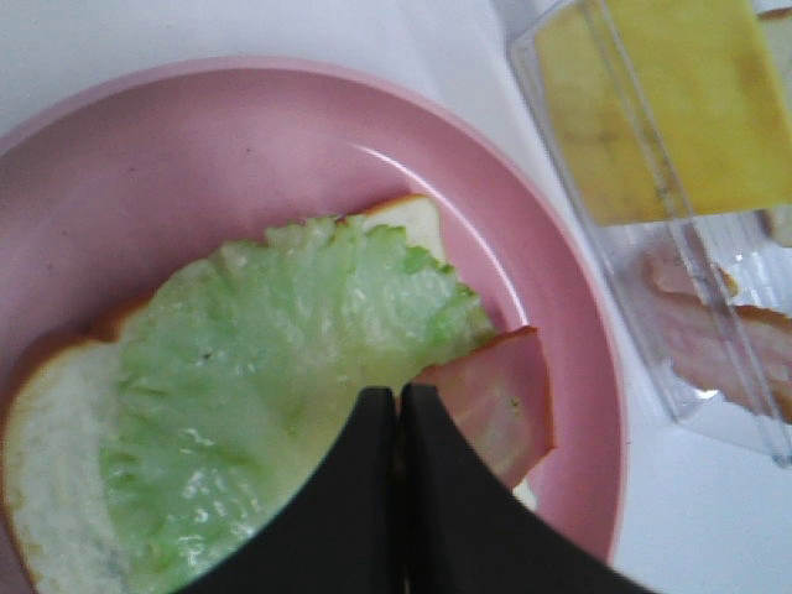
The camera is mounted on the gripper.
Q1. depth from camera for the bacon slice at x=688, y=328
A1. 0.227 meters

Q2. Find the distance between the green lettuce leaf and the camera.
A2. 0.152 meters

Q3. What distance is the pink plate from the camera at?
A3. 0.163 meters

